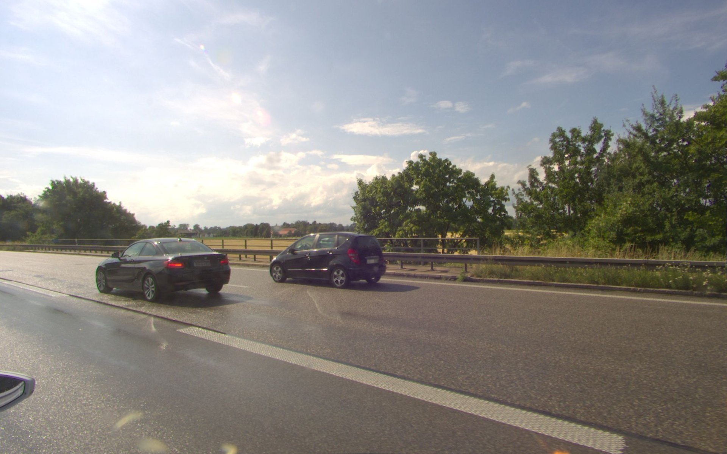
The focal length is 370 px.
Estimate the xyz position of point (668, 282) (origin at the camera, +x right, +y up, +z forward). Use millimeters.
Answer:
(7781, -1204, 9485)

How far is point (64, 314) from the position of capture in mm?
7162

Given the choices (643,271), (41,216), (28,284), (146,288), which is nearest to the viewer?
(146,288)

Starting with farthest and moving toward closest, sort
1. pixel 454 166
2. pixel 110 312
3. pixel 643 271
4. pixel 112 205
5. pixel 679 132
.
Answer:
pixel 112 205
pixel 454 166
pixel 679 132
pixel 643 271
pixel 110 312

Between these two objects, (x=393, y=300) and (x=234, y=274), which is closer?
(x=393, y=300)

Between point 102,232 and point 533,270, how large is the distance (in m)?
53.5

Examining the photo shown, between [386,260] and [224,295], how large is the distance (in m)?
4.39

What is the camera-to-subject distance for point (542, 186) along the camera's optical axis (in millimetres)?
18562

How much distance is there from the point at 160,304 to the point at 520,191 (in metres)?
18.8

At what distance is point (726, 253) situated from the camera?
1188 centimetres

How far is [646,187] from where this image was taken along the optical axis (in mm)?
15186

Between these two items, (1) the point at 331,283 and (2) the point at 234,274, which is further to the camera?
(1) the point at 331,283

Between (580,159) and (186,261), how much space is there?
18.7 metres

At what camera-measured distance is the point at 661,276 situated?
964 cm

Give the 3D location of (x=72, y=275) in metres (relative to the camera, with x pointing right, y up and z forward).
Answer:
(-11.43, -1.55, 14.59)

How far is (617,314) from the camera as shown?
6842mm

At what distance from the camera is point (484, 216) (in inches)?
896

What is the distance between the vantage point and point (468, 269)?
46.1 ft

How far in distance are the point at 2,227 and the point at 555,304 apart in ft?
280

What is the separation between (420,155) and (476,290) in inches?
544

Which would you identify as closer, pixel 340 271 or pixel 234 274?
pixel 234 274

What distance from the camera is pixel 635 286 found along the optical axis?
984 cm

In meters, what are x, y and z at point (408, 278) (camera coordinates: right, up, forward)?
(1.57, -1.50, 13.11)
